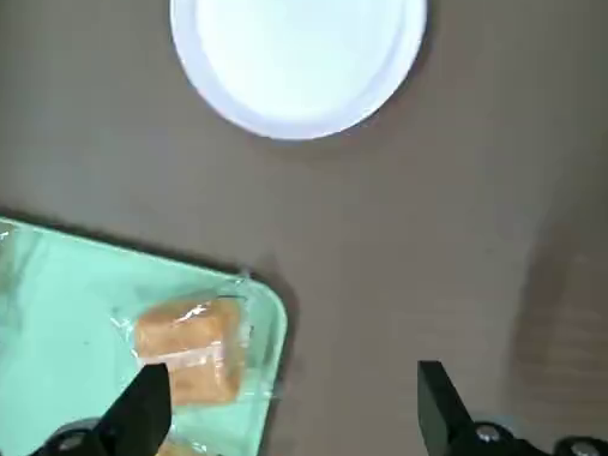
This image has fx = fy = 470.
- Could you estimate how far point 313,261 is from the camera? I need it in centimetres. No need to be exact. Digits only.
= 38
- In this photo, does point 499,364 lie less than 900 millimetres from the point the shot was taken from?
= yes
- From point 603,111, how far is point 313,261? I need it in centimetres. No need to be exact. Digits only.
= 25
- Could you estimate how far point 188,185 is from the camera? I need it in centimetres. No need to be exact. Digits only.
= 38
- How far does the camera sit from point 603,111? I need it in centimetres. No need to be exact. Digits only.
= 33
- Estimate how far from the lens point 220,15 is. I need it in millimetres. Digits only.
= 345
